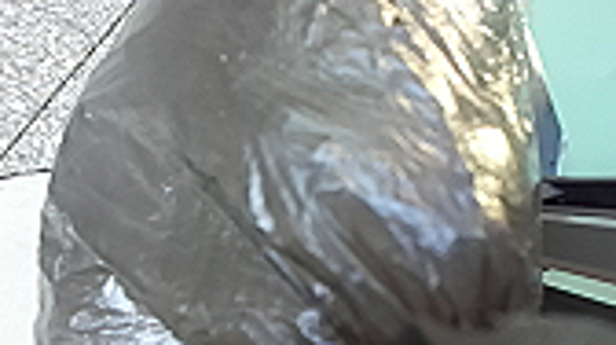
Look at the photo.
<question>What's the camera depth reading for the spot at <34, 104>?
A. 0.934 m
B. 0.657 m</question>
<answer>B.</answer>
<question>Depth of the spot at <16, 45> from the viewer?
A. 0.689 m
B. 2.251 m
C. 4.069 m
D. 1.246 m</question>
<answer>A.</answer>
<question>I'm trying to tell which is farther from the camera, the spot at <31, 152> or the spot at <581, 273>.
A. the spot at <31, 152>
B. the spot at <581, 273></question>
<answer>A.</answer>
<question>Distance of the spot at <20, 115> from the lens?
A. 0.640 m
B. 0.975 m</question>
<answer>A.</answer>
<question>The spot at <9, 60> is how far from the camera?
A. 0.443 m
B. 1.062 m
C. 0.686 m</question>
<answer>C.</answer>
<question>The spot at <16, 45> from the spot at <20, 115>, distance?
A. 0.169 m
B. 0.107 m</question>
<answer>A.</answer>
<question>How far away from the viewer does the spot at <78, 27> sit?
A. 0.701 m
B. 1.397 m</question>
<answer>A.</answer>
